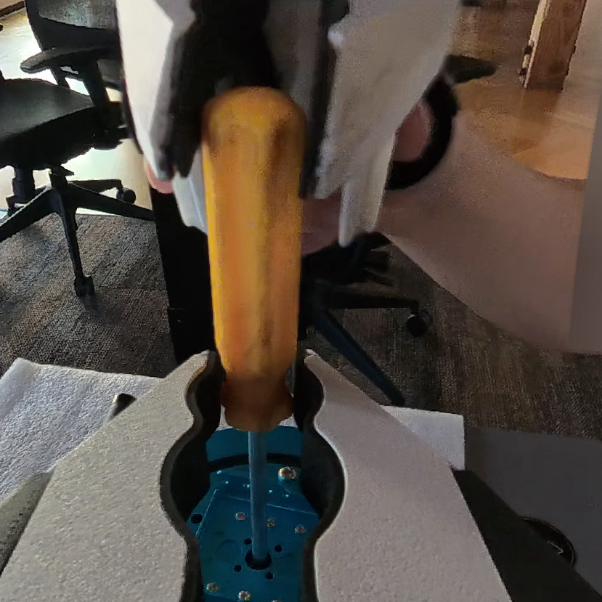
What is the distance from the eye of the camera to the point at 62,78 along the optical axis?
1916 millimetres

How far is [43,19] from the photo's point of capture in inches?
72.95

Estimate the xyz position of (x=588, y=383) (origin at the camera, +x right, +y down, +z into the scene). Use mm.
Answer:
(685, 219, 1438)

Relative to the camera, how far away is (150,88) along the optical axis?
0.104 m

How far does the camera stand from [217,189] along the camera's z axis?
0.103m

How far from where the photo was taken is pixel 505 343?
1569 millimetres

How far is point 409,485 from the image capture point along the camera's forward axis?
89mm

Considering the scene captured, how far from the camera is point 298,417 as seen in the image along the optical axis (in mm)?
130

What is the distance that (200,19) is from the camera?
118 millimetres

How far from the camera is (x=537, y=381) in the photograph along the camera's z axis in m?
1.437
